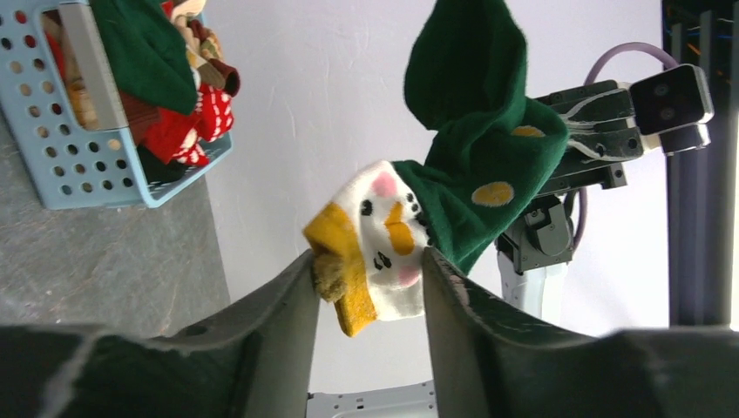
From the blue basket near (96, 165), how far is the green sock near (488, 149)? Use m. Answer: 0.28
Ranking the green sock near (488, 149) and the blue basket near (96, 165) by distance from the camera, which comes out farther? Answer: blue basket
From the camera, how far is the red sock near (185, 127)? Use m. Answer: 0.36
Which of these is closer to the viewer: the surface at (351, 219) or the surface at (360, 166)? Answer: surface at (351, 219)
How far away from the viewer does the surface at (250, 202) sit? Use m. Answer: 0.72
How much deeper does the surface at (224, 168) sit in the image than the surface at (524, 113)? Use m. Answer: 0.52
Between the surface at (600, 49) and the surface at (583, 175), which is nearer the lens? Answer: surface at (583, 175)
